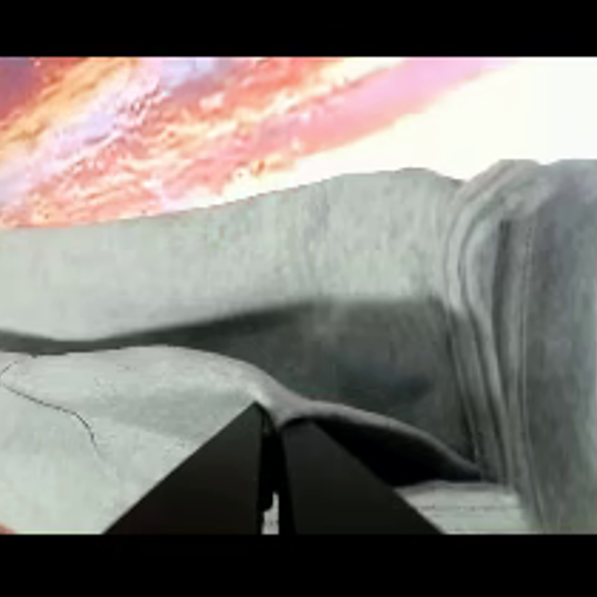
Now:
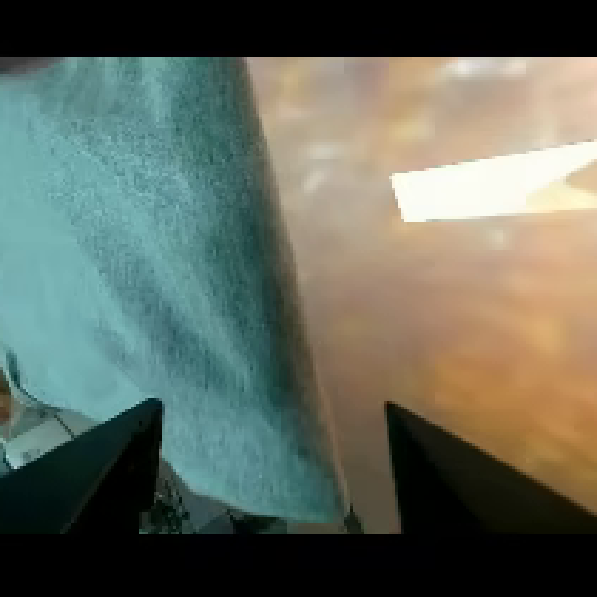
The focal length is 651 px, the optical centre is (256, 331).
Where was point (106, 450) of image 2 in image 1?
on the gripper
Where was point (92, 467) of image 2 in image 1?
on the gripper
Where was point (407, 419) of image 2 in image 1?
on the gripper
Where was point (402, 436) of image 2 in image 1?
on the gripper
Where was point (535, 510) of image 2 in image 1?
on the gripper
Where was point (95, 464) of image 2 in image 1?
on the gripper
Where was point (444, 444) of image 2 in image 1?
on the gripper
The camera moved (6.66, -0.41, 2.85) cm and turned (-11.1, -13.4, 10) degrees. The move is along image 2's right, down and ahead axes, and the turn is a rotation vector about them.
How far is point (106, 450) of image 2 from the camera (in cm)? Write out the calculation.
In image 1: it moves with the camera, so can't triangulate
Estimated depth ≈ 12.9 cm
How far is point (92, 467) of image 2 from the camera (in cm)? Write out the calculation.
In image 1: it moves with the camera, so can't triangulate
Estimated depth ≈ 12.0 cm
